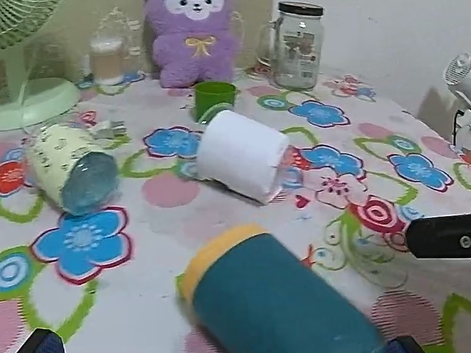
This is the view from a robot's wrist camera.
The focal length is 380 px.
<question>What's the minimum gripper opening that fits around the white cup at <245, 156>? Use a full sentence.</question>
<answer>The estimated width of the white cup at <245, 156> is 74 millimeters.</answer>
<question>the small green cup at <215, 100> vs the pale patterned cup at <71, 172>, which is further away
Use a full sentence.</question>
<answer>As for the small green cup at <215, 100> and the pale patterned cup at <71, 172>, the farther away is the small green cup.</answer>
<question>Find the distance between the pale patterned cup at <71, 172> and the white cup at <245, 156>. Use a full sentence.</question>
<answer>From the pale patterned cup at <71, 172> to the white cup at <245, 156> it is 141 millimeters.</answer>
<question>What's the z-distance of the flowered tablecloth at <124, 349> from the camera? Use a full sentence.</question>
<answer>From where the picture was taken, the flowered tablecloth at <124, 349> is about 220 millimeters away.</answer>
